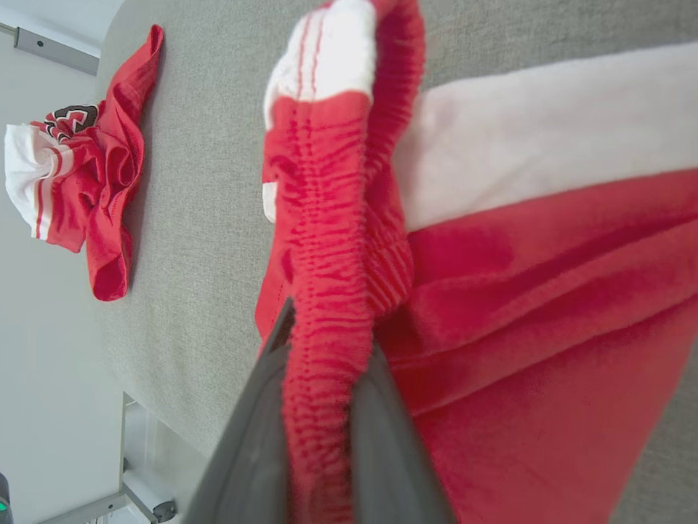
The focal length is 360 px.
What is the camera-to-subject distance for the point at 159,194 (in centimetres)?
27.8

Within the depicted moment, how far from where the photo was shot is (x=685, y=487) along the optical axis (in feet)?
0.333

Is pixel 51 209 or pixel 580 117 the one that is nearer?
pixel 580 117

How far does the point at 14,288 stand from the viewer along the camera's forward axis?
0.751 m

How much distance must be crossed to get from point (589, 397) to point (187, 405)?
27.6 cm

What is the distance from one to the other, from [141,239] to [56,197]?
4.63 inches

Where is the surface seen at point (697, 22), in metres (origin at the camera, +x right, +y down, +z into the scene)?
(0.098, -0.067, 0.097)

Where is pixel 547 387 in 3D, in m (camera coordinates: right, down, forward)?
(0.060, 0.038, 0.110)

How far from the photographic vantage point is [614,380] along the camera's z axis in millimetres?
105

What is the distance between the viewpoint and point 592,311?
0.103 m

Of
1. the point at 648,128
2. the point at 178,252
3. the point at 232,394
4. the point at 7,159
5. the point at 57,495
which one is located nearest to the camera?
the point at 648,128

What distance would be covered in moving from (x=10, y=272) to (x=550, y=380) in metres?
1.032

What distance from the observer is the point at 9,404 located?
0.769m

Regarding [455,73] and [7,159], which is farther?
[7,159]

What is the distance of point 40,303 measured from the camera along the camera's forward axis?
2.608 feet

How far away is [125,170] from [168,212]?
2.62 inches

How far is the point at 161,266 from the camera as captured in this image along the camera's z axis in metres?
0.280
